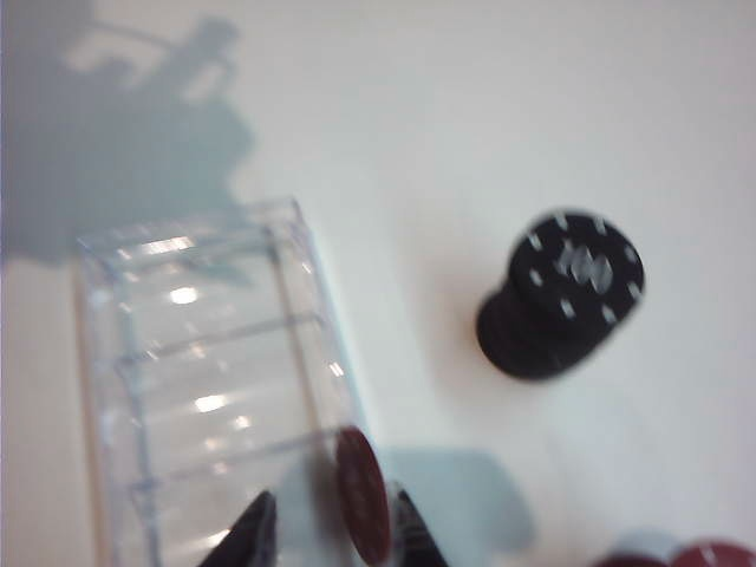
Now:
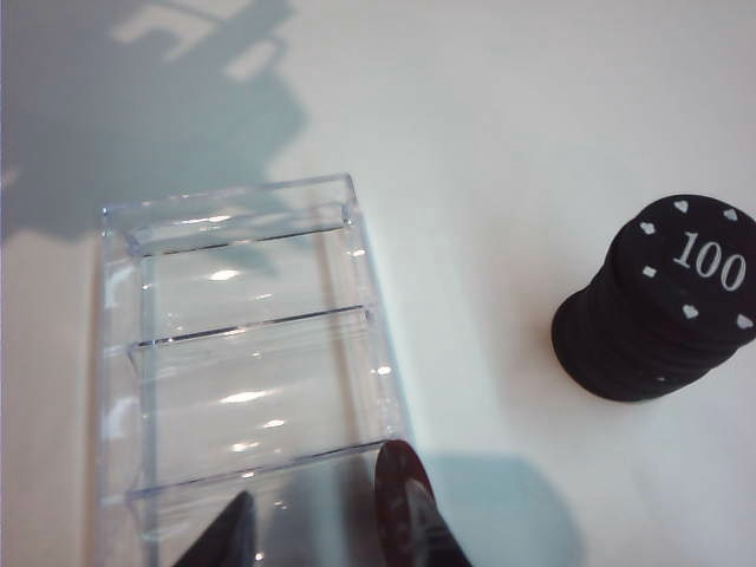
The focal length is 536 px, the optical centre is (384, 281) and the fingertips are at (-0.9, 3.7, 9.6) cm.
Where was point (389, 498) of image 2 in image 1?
[346, 474]
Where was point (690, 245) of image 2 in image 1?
[569, 257]
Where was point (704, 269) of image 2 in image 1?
[580, 277]
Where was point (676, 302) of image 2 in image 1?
[559, 307]
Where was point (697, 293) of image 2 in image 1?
[575, 297]
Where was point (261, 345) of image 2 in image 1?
[230, 351]
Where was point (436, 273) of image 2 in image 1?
[376, 279]
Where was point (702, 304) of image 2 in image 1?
[578, 306]
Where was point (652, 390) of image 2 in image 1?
[553, 373]
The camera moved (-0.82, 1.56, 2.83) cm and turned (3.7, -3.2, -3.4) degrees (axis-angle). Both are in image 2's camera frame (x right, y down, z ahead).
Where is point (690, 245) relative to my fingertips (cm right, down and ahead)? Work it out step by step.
In image 1: (569, 257)
Lens distortion: small
With the camera's turn undone = (569, 257) rotated by (-3.7, 3.2, 3.4) degrees = (603, 304)
Disparity in x = 603 − 690 = -87 px
Pixels from centre = 603 − 384 = 219 px
Depth = (focal length × move right − pixels from centre × move ahead) / disparity = (536 × (-0.82) − 219 × 2.83) / (-87) = (-439.52 − 619.77) / (-87) = -1059.29 / (-87) = 12.2 cm
Right of the camera = (x − centre x) × depth / focal length = (690 − 384) × 12.2 / 536 = 7.0 cm
Down from the camera = (y − centre y) × depth / focal length = (245 − 281) × 12.2 / 536 = -0.8 cm
From the fingertips = (right, down, depth) − fingertips = (7.0, -0.8, 12.2) − (-0.9, 3.7, 9.6) = (7.9, -4.5, 2.6) cm
Would closing now pinch that exact spot? no
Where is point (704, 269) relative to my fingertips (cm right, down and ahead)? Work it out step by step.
In image 1: (580, 277)
Lens distortion: small
With the camera's turn undone = (580, 277) rotated by (-3.7, 3.2, 3.4) degrees = (614, 325)
Disparity in x = 614 − 704 = -90 px
Pixels from centre = 614 − 384 = 230 px
Depth = (focal length × move right − pixels from centre × move ahead) / disparity = (536 × (-0.82) − 230 × 2.83) / (-90) = (-439.52 − 650.9) / (-90) = -1090.42 / (-90) = 12.1 cm
Right of the camera = (x − centre x) × depth / focal length = (704 − 384) × 12.1 / 536 = 7.2 cm
Down from the camera = (y − centre y) × depth / focal length = (269 − 281) × 12.1 / 536 = -0.3 cm
From the fingertips = (right, down, depth) − fingertips = (7.2, -0.3, 12.1) − (-0.9, 3.7, 9.6) = (8.1, -4.0, 2.5) cm
Would closing now pinch that exact spot? no
